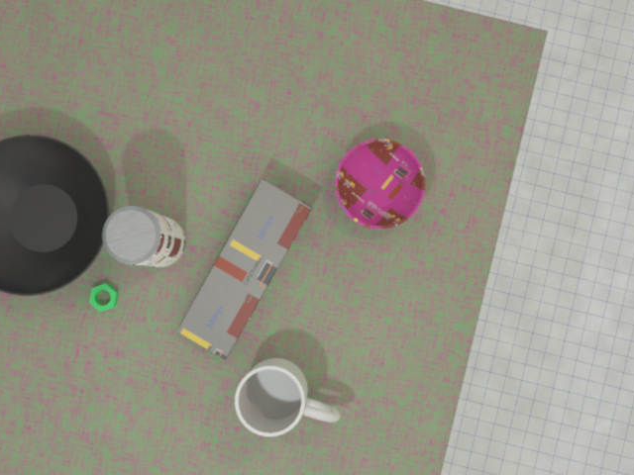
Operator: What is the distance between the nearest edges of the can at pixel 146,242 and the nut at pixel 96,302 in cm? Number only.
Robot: 4.2
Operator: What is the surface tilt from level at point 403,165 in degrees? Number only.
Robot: 45
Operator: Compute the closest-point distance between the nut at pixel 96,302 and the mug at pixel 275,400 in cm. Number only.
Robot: 15.6
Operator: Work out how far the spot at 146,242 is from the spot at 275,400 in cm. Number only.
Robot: 23.1
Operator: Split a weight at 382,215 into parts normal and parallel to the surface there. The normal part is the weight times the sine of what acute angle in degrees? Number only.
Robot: 48
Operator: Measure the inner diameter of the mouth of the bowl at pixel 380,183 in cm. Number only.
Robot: 8.7
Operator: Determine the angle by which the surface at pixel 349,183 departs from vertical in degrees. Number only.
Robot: 47
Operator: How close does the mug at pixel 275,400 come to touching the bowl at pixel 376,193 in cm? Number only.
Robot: 15.9
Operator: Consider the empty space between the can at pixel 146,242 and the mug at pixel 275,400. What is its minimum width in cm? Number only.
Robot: 13.8
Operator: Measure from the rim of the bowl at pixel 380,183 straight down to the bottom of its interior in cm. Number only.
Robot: 2.8
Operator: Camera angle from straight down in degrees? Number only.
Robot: 3
